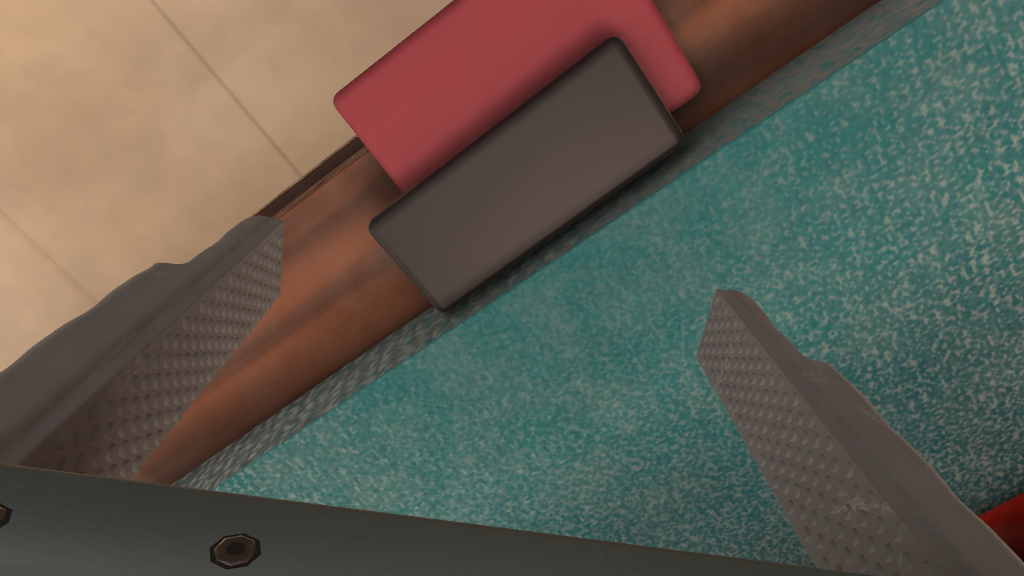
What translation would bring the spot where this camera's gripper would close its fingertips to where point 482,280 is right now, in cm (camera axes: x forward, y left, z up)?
(30.0, 1.8, 0.7)

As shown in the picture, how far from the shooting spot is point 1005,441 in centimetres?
54.7

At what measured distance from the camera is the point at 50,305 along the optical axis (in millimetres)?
1236

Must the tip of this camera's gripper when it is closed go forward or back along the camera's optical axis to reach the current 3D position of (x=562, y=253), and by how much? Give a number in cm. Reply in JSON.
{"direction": "forward", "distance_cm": 27.0}

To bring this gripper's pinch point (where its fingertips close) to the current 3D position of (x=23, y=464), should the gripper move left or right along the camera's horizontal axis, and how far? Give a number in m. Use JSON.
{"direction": "left", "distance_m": 0.060}

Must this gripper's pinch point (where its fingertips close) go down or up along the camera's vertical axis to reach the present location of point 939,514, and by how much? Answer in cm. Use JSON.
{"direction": "down", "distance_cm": 3.6}

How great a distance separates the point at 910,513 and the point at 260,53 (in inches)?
45.26

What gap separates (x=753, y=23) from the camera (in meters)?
0.494

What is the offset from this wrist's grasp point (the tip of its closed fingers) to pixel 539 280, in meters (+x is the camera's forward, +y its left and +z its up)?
(0.276, -0.023, 0.006)

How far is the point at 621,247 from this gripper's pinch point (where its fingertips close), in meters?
0.281

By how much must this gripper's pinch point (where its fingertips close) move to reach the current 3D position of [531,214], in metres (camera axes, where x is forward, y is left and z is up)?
(0.281, -0.018, 0.053)

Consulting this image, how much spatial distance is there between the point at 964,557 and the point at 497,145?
399 mm

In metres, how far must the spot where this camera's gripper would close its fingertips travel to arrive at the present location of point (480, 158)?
0.281

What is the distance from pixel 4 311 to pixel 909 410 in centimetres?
140.9

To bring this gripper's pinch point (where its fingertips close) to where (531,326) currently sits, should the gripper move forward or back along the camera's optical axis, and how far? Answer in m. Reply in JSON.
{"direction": "forward", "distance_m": 0.289}

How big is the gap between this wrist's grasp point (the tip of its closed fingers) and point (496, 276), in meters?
0.302

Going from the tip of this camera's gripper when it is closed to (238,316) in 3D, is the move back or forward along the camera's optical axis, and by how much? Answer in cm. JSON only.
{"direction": "back", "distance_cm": 4.0}

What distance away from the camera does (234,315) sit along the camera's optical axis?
0.543ft

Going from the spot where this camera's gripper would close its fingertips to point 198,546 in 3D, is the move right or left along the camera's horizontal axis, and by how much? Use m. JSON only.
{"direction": "left", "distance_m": 0.027}

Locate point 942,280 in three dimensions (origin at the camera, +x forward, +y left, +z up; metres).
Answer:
(0.492, -0.308, 0.005)
